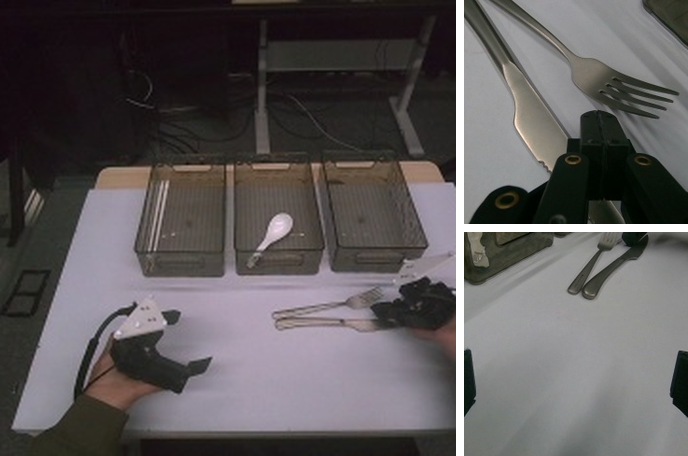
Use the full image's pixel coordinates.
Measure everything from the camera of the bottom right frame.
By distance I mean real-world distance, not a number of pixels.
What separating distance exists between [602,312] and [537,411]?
0.417 feet

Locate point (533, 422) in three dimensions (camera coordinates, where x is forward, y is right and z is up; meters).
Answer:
(0.135, -0.029, -0.053)

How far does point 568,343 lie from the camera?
18.5 cm

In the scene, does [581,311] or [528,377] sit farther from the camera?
[581,311]

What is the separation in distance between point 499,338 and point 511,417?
71mm

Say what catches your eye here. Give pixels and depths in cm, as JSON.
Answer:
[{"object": "fork", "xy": [587, 269], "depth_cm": 26.6}]

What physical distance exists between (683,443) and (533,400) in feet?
0.355

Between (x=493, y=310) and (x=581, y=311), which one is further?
(x=581, y=311)

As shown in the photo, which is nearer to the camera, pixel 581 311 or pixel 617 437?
pixel 617 437

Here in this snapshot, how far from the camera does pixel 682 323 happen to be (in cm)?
23.4

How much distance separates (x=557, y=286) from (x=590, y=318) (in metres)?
0.060

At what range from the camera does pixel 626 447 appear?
0.137 meters

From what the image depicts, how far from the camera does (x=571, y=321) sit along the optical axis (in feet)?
0.668

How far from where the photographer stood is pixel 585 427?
14.0 cm

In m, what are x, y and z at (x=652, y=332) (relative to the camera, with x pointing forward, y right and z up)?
(0.215, 0.077, 0.012)

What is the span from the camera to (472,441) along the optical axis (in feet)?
0.392

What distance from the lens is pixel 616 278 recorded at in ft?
0.889

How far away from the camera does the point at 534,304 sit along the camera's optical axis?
210 millimetres
